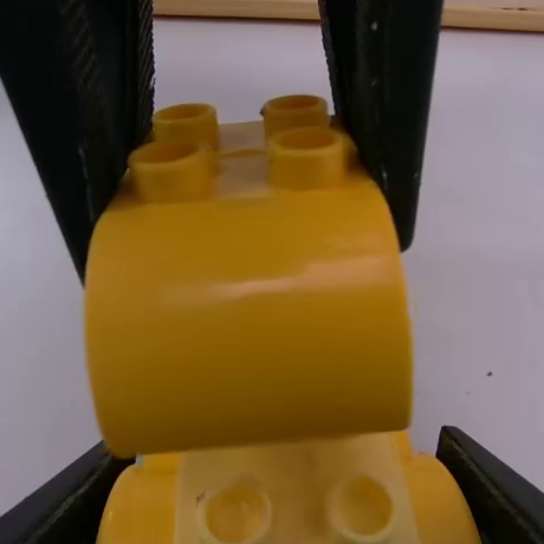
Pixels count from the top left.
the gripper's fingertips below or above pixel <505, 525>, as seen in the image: above
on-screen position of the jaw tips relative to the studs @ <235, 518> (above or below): above
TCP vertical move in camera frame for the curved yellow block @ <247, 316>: up
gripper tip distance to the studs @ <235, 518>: 0.037 m
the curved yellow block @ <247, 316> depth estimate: 0.047 m
